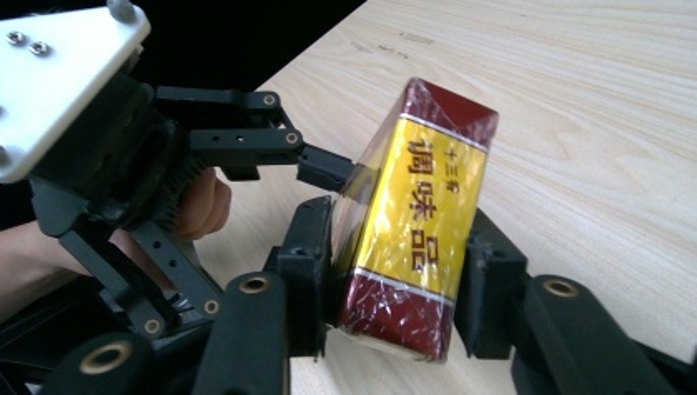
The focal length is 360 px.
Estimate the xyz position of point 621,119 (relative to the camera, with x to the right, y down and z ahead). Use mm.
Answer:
(159, -46, 209)

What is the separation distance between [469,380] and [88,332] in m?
0.385

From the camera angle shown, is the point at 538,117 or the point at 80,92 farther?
the point at 538,117

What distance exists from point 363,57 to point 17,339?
425mm

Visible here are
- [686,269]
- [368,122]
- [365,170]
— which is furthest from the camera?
[368,122]

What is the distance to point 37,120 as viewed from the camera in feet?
0.350

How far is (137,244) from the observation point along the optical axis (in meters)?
0.157

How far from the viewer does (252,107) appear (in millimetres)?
167

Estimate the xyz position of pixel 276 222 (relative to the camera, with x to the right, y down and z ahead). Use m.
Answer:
(-0.057, 0.020, 0.289)

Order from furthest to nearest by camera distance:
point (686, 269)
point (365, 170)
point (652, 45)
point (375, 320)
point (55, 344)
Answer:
point (55, 344)
point (652, 45)
point (686, 269)
point (365, 170)
point (375, 320)

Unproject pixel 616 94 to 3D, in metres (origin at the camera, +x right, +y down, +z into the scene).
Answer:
(0.165, -0.063, 0.220)

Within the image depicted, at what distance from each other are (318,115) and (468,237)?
29.4 centimetres

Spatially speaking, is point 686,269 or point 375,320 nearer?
point 375,320

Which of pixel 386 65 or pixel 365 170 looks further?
pixel 386 65

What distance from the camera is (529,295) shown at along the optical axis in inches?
2.64

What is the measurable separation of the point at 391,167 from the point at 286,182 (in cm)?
24.2

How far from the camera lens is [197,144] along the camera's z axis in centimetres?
15.9

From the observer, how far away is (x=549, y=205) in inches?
7.81

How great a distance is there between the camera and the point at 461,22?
34.1 cm

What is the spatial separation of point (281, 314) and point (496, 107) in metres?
0.244

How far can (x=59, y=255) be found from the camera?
0.656ft

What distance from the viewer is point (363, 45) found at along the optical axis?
0.400 metres

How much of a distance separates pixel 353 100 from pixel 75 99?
258 mm
